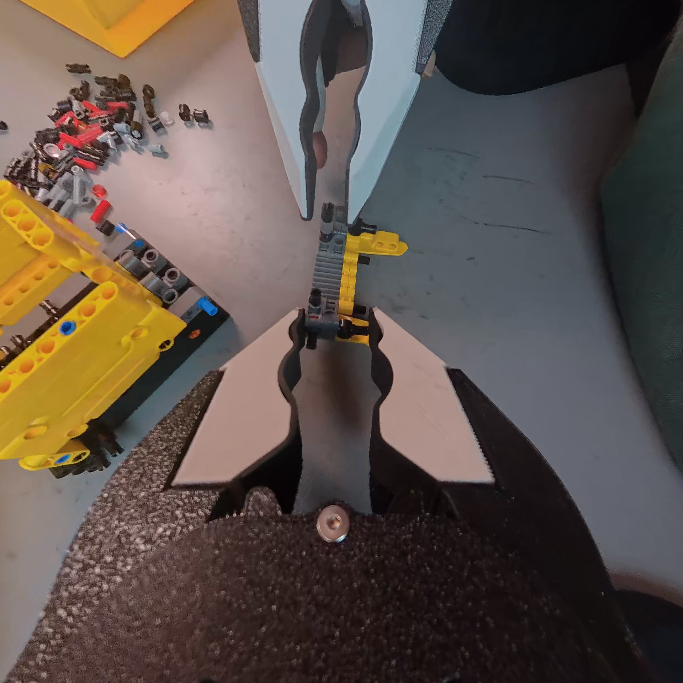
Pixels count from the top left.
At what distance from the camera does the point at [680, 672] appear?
10.8 centimeters

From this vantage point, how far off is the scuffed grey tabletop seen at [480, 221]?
18.3 centimeters

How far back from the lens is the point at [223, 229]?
18.5 centimeters

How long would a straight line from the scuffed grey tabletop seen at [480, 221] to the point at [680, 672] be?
21.8 centimeters

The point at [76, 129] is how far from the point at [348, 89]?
19.6 centimeters

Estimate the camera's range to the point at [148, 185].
19.4 centimeters

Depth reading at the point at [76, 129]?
20.2 centimeters

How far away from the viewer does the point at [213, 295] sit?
17.4 centimeters

